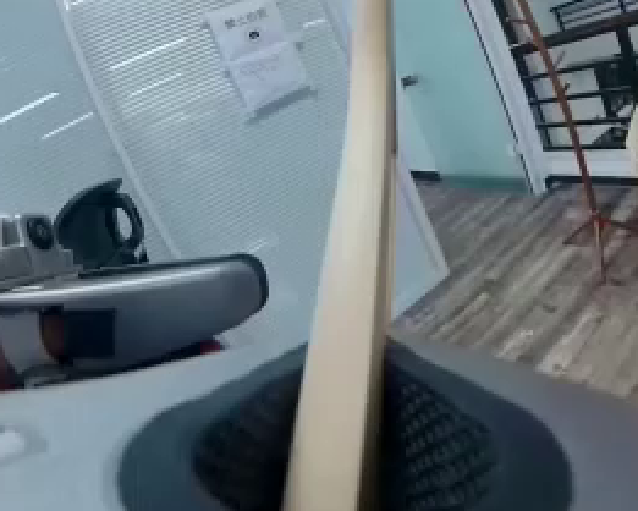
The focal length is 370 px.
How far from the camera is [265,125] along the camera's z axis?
5.111 feet

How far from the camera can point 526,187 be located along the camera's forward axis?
236.2cm

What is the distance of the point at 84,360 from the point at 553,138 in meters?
3.323

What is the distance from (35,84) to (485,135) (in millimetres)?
2660

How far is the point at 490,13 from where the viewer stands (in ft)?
5.994

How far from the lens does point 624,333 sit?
1.210 m

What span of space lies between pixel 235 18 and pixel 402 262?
4.954 ft

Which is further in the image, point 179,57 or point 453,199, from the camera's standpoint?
point 453,199

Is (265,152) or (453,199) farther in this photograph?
(453,199)

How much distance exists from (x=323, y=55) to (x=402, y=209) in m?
0.908

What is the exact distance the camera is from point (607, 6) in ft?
16.746

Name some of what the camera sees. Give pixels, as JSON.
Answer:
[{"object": "coat rack", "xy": [563, 106]}]

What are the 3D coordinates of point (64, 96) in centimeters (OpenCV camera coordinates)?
(-103.0, -56.2, 123.6)

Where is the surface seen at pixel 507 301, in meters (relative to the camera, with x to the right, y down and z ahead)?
(0.911, 0.263, 1.730)

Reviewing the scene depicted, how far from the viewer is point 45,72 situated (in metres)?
1.179

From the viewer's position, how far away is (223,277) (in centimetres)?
14.9

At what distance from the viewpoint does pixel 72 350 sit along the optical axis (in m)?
0.135

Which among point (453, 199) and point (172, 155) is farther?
point (453, 199)
